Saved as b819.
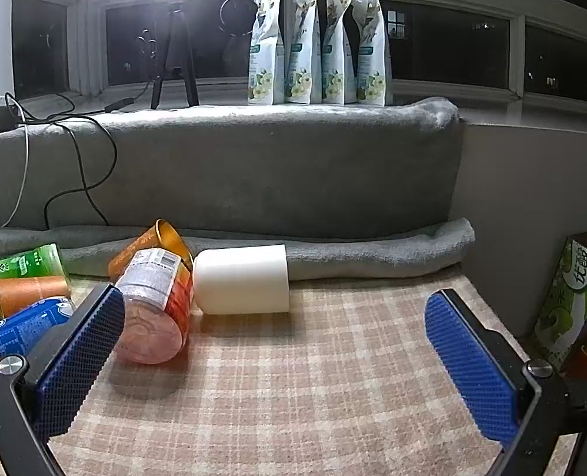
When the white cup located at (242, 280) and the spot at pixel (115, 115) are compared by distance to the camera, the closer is the white cup located at (242, 280).
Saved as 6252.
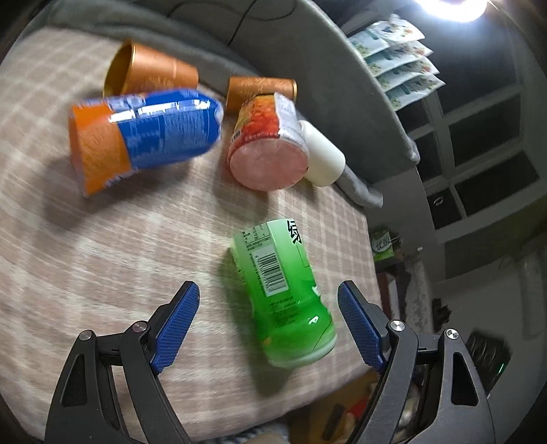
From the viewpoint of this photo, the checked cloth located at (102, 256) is 0.108 m away.
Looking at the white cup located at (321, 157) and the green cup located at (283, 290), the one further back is the white cup.
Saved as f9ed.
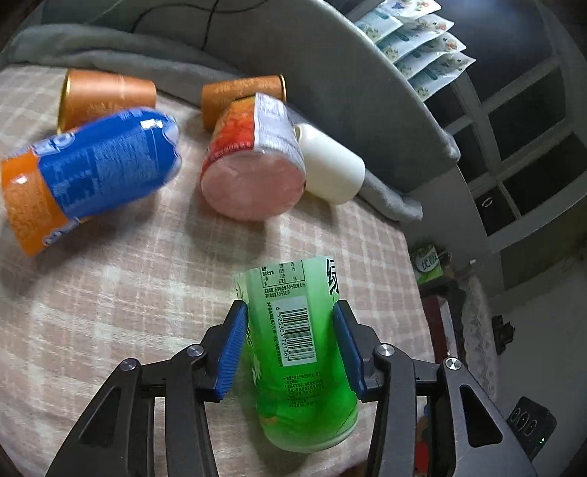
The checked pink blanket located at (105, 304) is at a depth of 0.104 m.
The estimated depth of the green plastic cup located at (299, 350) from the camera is 0.104 m.
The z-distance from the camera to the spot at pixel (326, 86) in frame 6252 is 0.290 m.
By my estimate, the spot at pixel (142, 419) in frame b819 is 0.255 m from the camera.
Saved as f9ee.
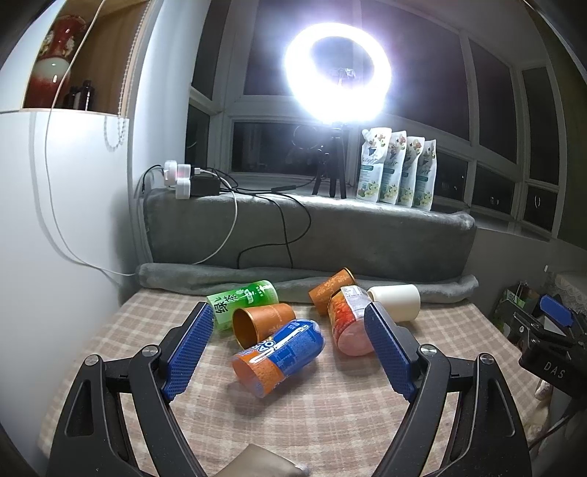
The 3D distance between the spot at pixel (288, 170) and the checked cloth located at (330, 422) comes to 1.164 m.
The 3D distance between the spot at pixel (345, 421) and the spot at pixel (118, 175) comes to 0.604 m.
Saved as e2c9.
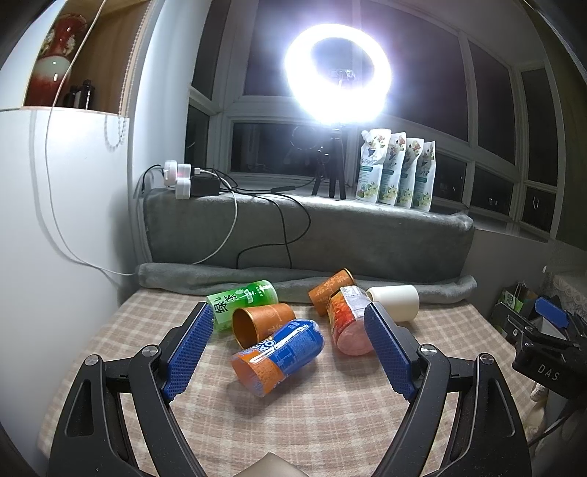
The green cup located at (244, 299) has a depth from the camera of 0.356 m.
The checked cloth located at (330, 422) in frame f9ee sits 0.204 m from the camera.
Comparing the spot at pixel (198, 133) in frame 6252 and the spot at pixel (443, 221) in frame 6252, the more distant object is the spot at pixel (443, 221) in frame 6252.
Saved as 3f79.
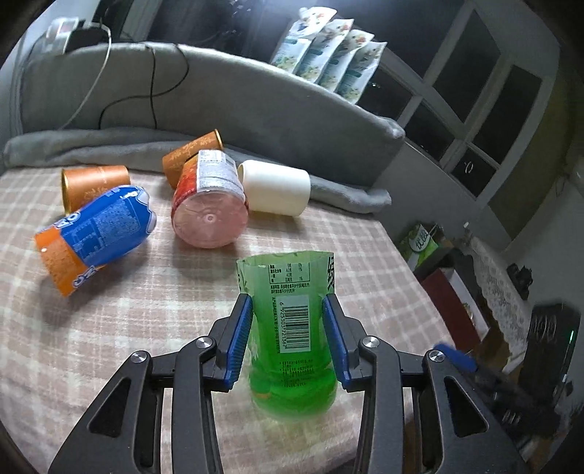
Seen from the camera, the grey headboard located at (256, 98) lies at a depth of 0.302 m.
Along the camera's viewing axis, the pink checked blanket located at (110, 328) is 0.135 m out.
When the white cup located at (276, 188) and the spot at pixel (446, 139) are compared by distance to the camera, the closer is the white cup located at (276, 188).
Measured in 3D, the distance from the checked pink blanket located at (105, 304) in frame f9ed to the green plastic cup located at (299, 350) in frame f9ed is 0.119 m.
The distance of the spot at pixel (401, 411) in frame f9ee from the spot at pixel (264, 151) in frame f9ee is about 1.222 m.
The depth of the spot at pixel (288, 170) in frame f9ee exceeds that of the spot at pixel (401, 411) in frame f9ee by 0.986 m.
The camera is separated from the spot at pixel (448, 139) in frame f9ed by 0.359 m.
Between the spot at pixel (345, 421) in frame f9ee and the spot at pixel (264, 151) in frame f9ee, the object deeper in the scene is the spot at pixel (264, 151) in frame f9ee.
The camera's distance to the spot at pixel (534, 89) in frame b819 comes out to 1.133 m.
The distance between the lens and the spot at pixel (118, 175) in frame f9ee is 0.381 m.
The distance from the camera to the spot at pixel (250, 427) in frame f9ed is 0.122 m.
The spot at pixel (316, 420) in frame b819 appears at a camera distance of 0.265 m.
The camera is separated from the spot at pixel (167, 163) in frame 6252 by 0.145 m.
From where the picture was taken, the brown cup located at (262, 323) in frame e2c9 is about 0.301 m away.
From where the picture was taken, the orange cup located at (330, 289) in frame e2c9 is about 0.390 m away.
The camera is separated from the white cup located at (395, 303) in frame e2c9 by 0.365 m.
